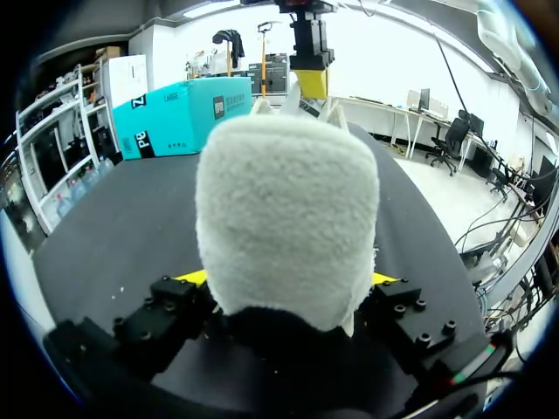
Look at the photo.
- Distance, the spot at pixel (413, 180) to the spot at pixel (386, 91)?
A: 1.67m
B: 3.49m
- A
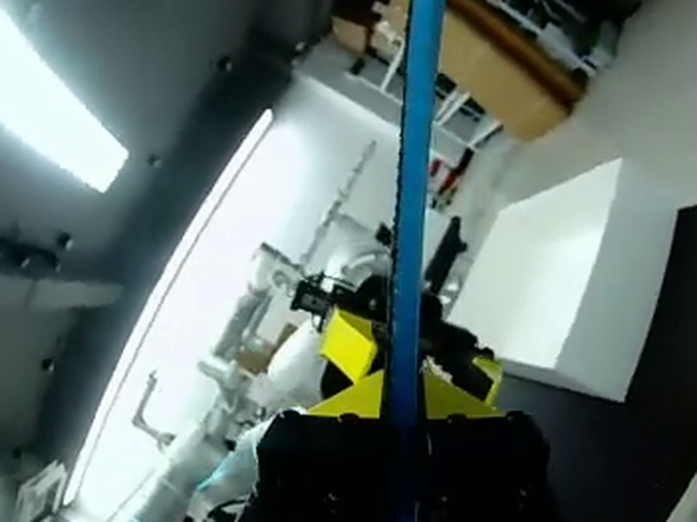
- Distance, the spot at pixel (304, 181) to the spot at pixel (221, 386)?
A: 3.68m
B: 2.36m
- A
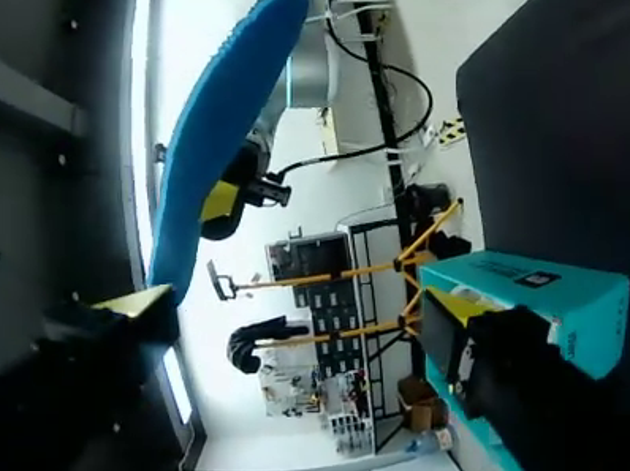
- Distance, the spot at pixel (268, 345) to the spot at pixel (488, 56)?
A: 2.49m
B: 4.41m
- A
